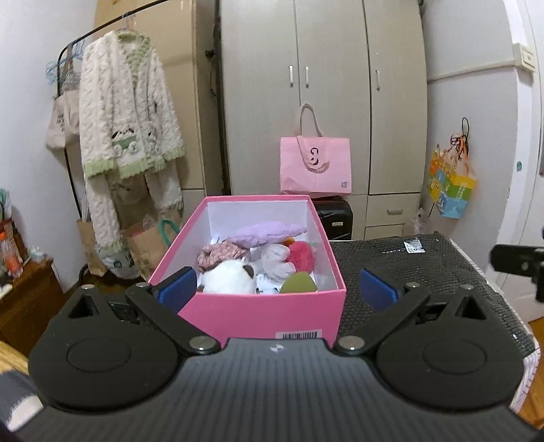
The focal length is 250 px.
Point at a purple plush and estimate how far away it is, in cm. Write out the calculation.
Location: (271, 232)
Endpoints: (227, 240), (303, 227)
Span in the image = √((303 − 227)² + (240 − 227)²) = 77 px
Actual span ≈ 12.6 cm
Depth = focal length × actual span / span in the image = 250 × 12.6 / 77 = 40.9 cm
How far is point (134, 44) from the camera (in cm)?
82.0
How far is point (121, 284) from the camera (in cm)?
134.6
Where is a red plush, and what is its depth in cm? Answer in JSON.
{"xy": [301, 255], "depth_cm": 40.9}
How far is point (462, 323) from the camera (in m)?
0.057
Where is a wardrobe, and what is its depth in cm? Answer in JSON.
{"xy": [352, 58], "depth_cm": 101.4}
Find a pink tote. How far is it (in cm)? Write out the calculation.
Location: (314, 165)
Endpoints: (280, 150), (350, 150)
Span in the image = 350 − 280 = 70 px
Actual span ≈ 31.1 cm
Depth = focal length × actual span / span in the image = 250 × 31.1 / 70 = 111.1 cm
